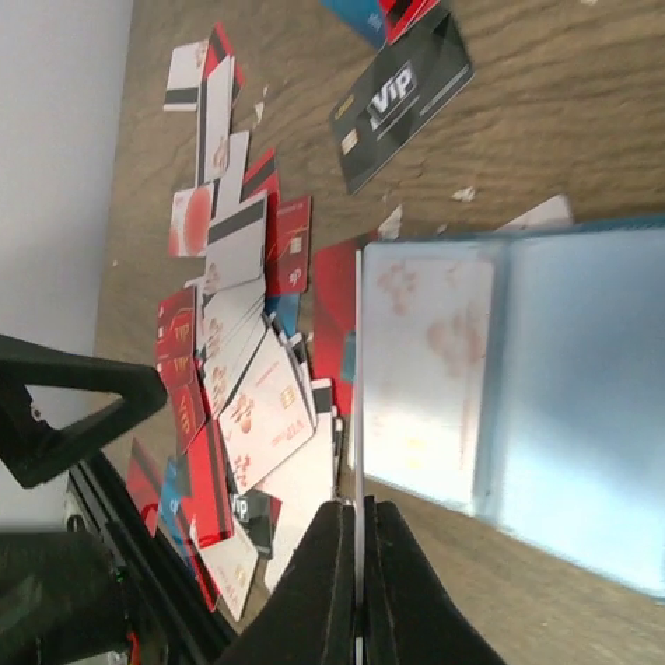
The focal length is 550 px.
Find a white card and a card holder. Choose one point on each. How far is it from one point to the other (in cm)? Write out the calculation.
White card: at (188, 59), depth ≈ 45.9 cm
Card holder: at (639, 391), depth ≈ 14.5 cm
Offset across the image ≈ 32.8 cm
Depth offset = 45.9 − 14.5 = 31.4 cm
Distance = √(offset across the image² + depth offset²) = √(32.8² + 31.4²) = 45.4 cm
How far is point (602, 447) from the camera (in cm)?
15.1
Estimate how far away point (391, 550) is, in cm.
7.4
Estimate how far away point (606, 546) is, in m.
0.148
